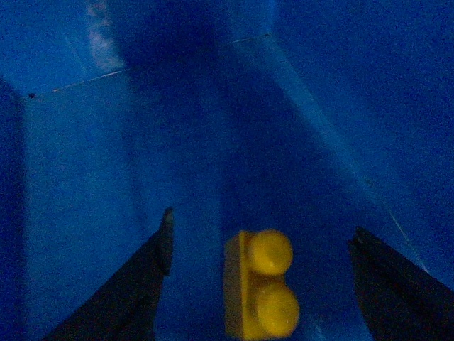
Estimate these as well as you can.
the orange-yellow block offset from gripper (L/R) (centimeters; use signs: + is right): +0.7
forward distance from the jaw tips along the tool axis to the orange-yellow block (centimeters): 1.7
